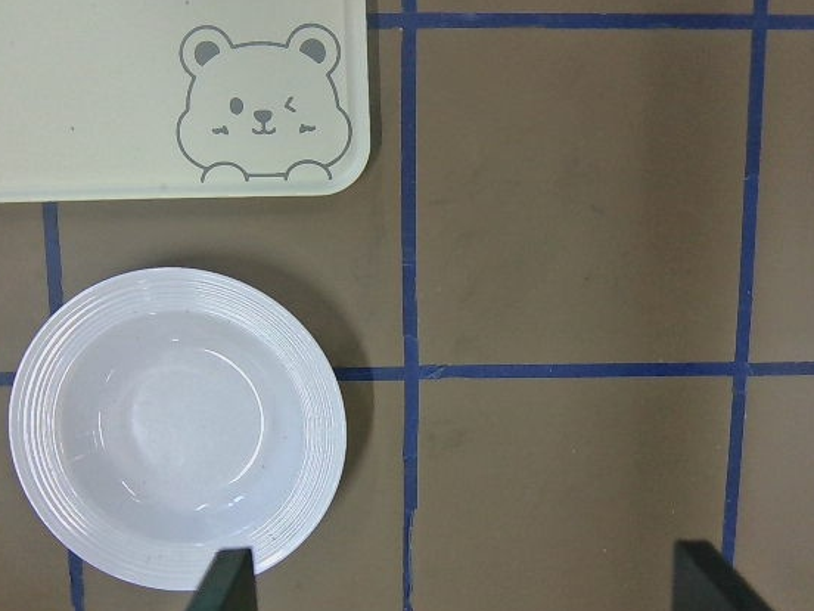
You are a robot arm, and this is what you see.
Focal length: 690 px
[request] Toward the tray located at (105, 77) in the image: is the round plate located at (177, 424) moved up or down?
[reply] up
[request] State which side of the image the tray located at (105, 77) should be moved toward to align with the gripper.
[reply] right
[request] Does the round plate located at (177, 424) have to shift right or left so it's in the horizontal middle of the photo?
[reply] right
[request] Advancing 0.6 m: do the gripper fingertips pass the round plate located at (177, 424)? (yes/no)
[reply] yes
